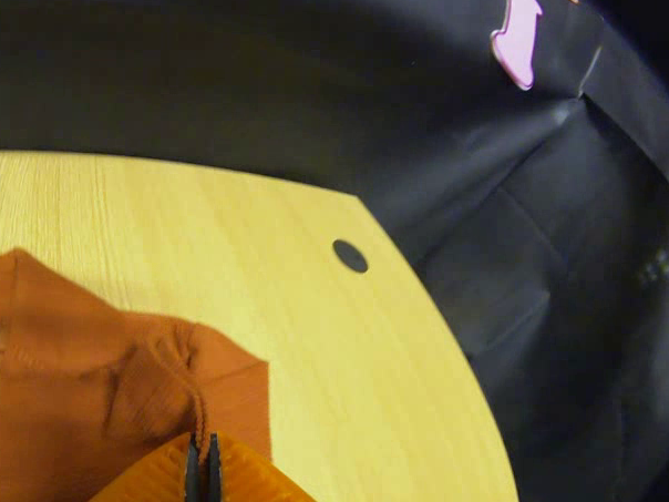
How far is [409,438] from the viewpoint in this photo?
10.53 inches

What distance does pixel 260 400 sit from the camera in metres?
0.200

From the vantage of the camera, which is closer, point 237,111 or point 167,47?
point 167,47

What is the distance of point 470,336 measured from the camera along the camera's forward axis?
2.741 feet

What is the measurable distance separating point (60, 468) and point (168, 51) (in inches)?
13.32

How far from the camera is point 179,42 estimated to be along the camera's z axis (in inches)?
9.07

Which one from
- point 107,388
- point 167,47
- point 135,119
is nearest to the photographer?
point 107,388

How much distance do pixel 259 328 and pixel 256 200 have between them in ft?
0.636

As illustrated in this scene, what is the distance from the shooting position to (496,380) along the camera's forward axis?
77.8cm

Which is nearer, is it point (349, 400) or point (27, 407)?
point (27, 407)

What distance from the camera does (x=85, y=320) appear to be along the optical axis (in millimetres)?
159

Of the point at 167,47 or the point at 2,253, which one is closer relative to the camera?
the point at 2,253

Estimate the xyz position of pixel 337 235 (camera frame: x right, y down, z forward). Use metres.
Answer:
(0.004, -0.022, 0.451)

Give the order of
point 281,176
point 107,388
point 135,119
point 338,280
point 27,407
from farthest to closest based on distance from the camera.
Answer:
point 281,176
point 338,280
point 135,119
point 107,388
point 27,407

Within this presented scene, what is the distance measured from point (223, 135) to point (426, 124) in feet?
0.988

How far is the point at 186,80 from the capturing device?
0.891 ft

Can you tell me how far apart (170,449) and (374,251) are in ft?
1.353

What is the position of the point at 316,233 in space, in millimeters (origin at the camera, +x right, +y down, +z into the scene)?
(-21, -24, 419)

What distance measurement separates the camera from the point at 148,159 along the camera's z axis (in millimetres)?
329

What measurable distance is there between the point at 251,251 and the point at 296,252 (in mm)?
56

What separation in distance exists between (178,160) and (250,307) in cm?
21.3

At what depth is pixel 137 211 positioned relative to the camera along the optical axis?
268mm

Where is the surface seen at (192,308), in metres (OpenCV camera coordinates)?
(-0.099, 0.046, 0.230)
